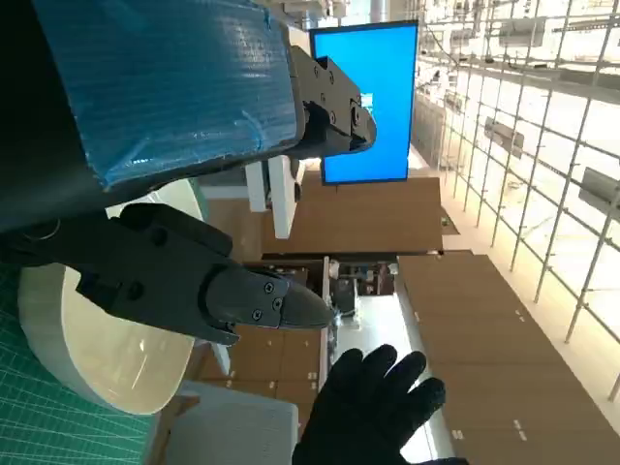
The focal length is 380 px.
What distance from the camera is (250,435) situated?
1017 mm

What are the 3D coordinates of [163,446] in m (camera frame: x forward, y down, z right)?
(1.019, 0.572, -0.394)

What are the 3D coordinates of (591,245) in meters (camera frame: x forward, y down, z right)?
(2.995, 0.084, 2.252)

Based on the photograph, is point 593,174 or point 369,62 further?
point 593,174

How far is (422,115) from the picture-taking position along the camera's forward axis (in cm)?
490.1

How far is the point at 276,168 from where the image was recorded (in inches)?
52.50

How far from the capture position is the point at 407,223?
11.688ft

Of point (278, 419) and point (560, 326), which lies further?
point (560, 326)

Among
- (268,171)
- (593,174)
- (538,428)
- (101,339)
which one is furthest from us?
(593,174)

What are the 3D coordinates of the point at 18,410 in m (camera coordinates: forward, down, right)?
(0.255, 0.119, -0.196)

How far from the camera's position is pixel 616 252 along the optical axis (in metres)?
2.75

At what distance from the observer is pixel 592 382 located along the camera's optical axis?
8.225 ft

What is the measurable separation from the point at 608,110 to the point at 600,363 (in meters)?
1.84

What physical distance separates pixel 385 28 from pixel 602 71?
258.5 cm

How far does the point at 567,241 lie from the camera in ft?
10.59

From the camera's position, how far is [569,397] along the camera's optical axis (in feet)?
6.80

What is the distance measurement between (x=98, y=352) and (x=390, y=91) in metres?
1.23

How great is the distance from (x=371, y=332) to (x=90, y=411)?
8.699ft

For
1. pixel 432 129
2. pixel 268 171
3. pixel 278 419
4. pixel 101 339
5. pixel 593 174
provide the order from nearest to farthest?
pixel 101 339, pixel 278 419, pixel 268 171, pixel 593 174, pixel 432 129

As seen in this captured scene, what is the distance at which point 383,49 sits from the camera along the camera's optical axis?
121.7cm

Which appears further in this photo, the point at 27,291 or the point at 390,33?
the point at 390,33

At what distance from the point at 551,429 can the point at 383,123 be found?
1.79 meters

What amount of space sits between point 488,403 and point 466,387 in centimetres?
13.8
